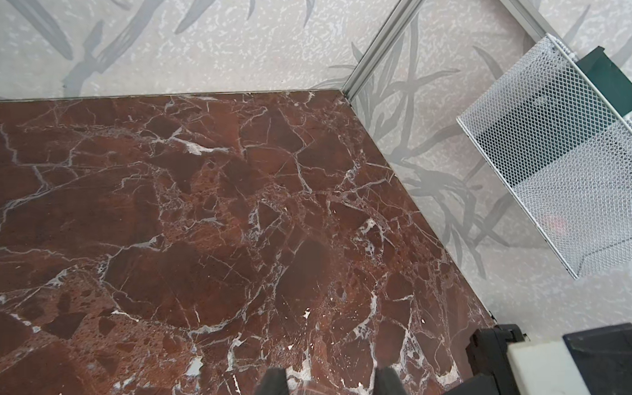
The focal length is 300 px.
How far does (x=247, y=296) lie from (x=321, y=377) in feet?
0.473

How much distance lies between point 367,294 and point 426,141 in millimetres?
421

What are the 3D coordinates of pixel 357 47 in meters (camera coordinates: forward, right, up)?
(0.754, 0.105, 0.341)

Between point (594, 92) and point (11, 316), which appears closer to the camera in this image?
point (11, 316)

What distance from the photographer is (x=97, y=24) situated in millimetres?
408

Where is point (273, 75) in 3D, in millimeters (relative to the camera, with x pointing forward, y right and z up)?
(667, -87, 241)

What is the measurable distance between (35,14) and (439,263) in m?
0.735

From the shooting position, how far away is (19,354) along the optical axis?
286mm

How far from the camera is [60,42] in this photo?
1.315ft

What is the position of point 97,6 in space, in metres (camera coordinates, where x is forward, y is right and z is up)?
(0.393, -0.262, 0.215)

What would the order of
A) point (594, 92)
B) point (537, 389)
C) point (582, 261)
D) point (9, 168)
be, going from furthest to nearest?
point (582, 261) > point (594, 92) > point (9, 168) > point (537, 389)

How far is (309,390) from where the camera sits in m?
0.390

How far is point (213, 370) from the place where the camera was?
1.149 ft

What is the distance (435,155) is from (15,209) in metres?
0.746

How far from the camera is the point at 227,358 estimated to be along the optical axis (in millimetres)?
364

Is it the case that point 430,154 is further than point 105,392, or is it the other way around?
point 430,154

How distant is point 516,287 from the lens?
67.1 cm

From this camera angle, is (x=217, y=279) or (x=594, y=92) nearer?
(x=217, y=279)

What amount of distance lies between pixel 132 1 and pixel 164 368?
0.418 meters

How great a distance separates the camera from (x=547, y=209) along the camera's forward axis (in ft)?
1.702

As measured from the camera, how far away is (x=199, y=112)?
535 millimetres

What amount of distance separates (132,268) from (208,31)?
35.3 cm

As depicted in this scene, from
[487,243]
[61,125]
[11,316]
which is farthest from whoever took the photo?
[487,243]
